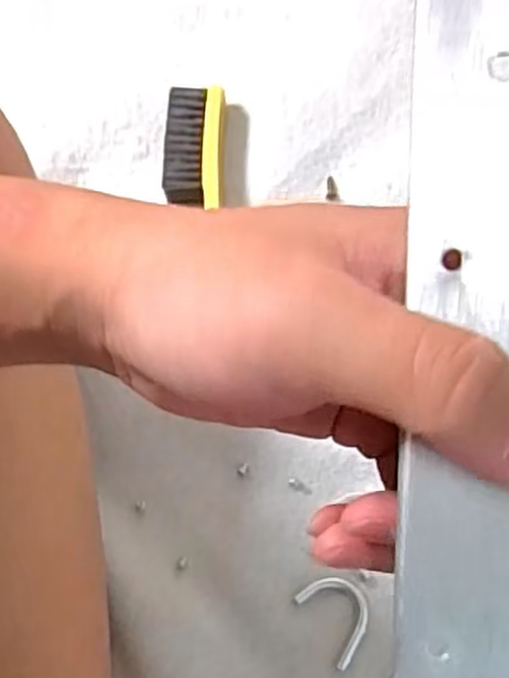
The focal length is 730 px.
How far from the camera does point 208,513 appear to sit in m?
0.369

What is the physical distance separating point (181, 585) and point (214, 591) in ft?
0.055

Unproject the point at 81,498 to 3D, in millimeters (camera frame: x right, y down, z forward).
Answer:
(-74, 69, 305)

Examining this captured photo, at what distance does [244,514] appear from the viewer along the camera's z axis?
0.370 metres

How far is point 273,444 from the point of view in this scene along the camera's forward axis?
382mm

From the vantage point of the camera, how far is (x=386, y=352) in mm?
131

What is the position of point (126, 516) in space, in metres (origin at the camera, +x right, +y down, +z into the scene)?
(-0.067, 0.094, 0.370)

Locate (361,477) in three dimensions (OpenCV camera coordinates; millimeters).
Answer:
(56, 75, 381)

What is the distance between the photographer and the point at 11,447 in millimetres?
280

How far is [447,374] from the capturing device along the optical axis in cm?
12.6

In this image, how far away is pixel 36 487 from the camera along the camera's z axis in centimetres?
28.7

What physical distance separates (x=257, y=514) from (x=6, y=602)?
14.0 cm

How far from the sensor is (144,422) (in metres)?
0.393

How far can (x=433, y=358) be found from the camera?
0.127m

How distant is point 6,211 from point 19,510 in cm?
13.8
